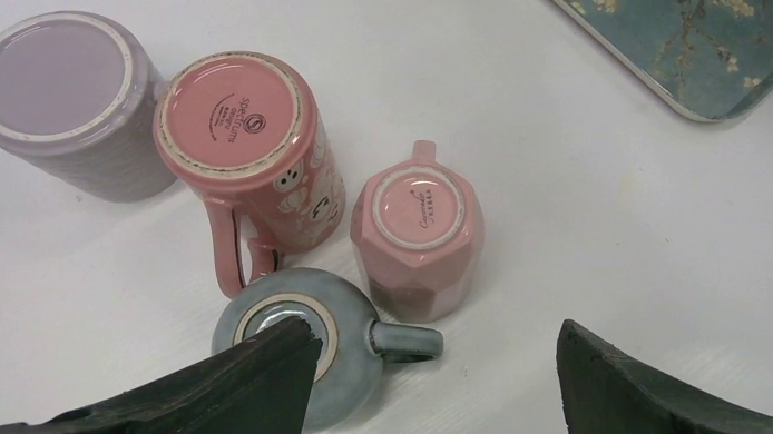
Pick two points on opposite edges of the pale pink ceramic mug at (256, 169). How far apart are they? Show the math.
Physical size ≈ 13.1 cm
Opposite edges: (206, 57), (294, 253)
Size in pixels = √((294 − 206)² + (253 − 57)²) = 215 px
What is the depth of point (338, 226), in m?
0.361
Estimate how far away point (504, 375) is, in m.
0.339
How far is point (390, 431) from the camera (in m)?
0.324
